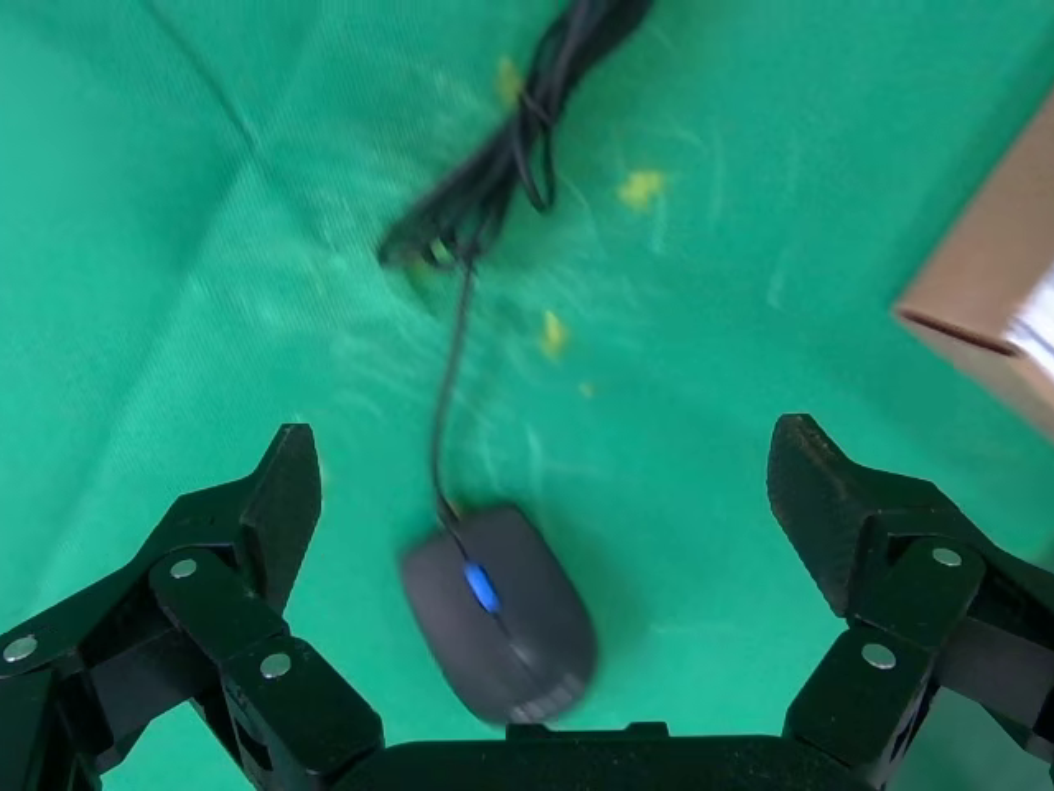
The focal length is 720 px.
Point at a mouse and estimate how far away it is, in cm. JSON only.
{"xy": [499, 608], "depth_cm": 27.1}
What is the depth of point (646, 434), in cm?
28.5
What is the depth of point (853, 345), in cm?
29.6
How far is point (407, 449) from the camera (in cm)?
25.7
